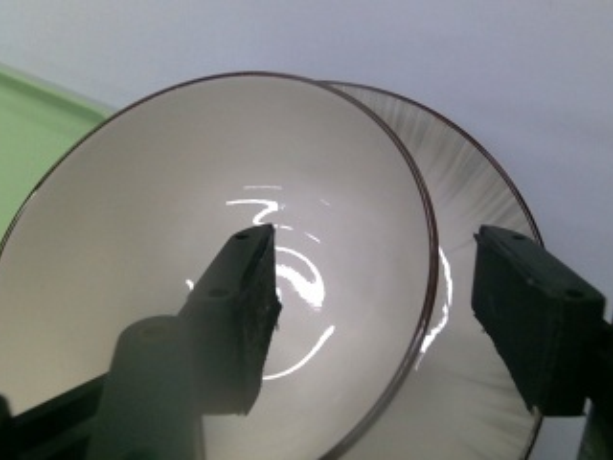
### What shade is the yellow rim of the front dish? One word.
Brown

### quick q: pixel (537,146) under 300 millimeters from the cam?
yes

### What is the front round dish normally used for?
Serving or holding food

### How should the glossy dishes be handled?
Gently, without knocking them together

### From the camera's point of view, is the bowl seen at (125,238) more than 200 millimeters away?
no

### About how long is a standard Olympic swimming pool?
50 metres

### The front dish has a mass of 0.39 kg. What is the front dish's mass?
0.39 kg

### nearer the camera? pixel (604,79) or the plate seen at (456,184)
the plate seen at (456,184)

